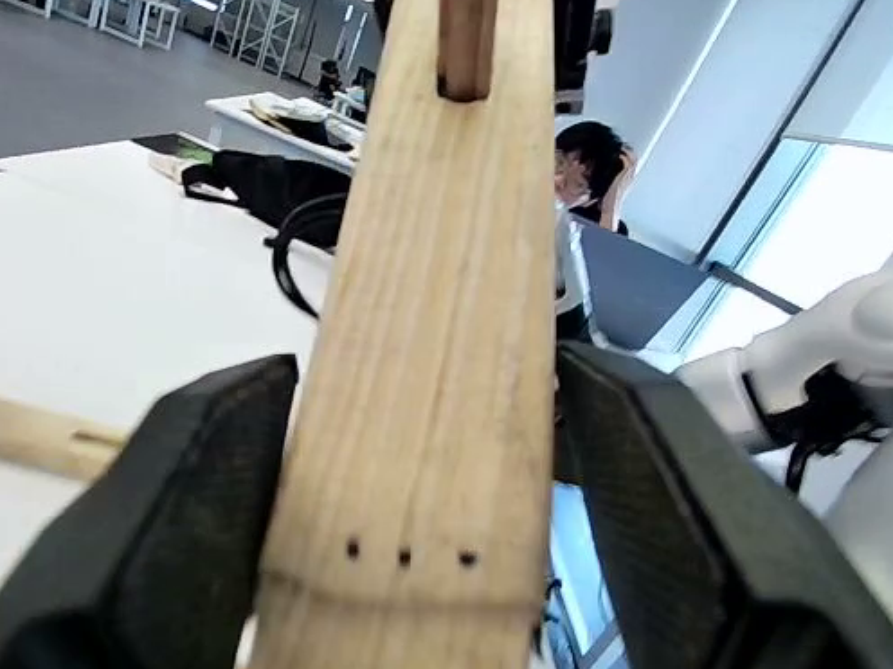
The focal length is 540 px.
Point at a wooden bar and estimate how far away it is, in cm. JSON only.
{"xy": [400, 588], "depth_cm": 7.7}
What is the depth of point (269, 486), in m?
0.084
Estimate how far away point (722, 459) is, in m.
0.061
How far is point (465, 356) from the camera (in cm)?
9.1
